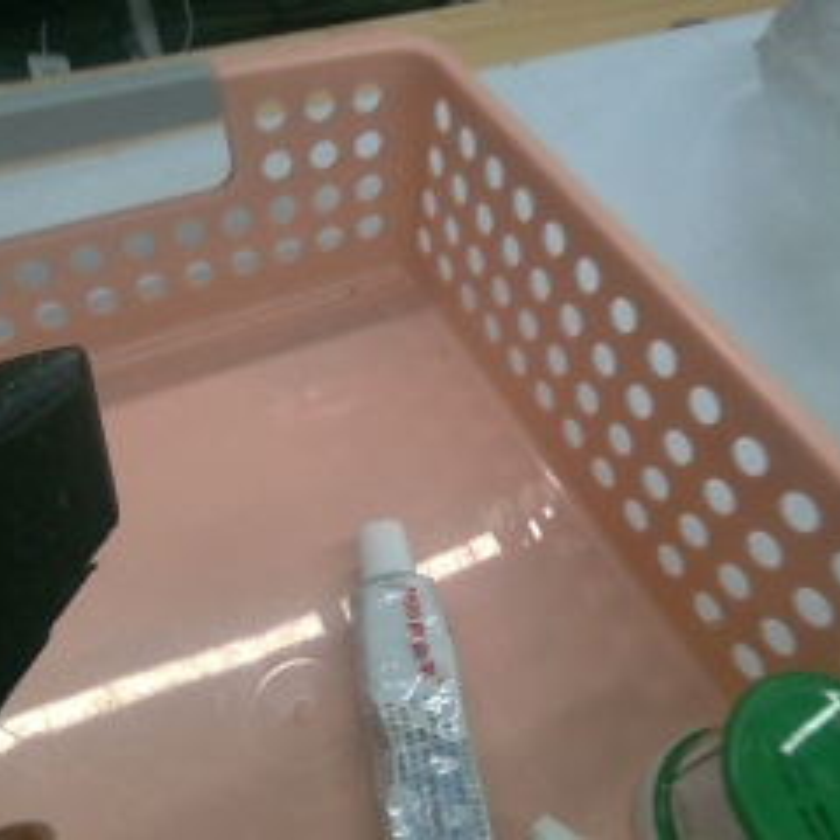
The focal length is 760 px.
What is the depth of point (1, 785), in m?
0.170
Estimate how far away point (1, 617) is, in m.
0.065
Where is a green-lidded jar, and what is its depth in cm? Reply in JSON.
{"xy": [799, 775], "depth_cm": 13.5}
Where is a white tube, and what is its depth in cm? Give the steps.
Pixel: (418, 701)
Opposite edges: (365, 690), (455, 676)
Apparent size = sqrt((455 - 365)^2 + (690 - 676)^2) = 91 px
Real size ≈ 2.1 cm
Depth = focal length * real size / apparent size = 760 * 2.1 / 91 = 17.5 cm
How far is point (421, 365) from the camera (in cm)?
25.2
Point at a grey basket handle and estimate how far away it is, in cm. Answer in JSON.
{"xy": [61, 117], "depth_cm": 18.9}
